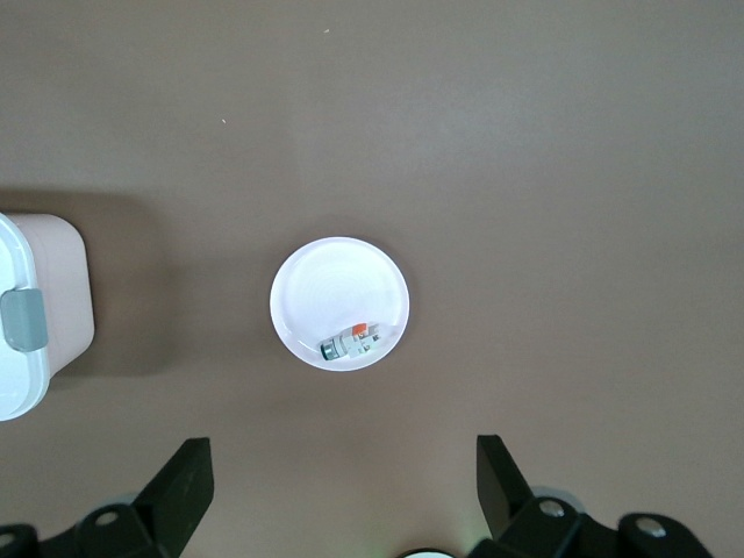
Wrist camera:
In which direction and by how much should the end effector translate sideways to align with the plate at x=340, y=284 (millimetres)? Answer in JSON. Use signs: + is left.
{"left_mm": 31}
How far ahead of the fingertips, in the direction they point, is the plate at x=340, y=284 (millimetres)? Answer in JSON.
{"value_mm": 442}
